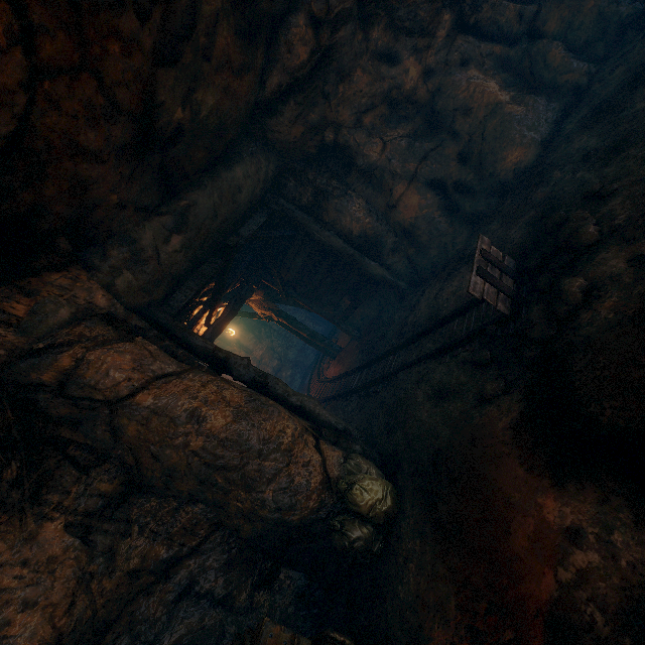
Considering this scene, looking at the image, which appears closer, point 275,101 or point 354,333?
point 275,101

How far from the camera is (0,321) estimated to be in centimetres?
344

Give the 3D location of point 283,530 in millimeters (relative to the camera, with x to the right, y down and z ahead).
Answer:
(-496, 2662, 4125)

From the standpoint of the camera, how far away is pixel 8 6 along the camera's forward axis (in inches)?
78.0

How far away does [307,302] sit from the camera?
10.0 metres

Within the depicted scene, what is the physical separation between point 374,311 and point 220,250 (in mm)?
5271

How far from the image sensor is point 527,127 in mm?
6145

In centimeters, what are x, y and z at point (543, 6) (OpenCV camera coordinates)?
(443, -633, 646)

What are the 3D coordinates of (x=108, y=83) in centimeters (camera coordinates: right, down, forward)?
(-196, -219, 295)

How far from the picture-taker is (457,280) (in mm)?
6035

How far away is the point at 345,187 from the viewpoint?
812 cm

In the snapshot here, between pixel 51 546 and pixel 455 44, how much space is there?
10.6 m

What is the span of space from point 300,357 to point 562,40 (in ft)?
46.2

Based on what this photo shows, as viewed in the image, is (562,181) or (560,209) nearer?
(560,209)

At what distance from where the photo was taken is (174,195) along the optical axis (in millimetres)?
5418

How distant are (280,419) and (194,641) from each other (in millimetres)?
2564

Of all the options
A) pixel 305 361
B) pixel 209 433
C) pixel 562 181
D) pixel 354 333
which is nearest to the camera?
pixel 209 433

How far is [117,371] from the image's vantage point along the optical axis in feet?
12.5

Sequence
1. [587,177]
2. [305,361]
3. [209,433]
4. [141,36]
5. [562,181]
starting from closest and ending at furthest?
[141,36]
[209,433]
[587,177]
[562,181]
[305,361]

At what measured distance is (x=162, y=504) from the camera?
4211mm

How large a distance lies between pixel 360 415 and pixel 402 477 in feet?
8.75

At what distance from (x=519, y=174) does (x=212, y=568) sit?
8.15m

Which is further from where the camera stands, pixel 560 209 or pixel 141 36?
pixel 560 209
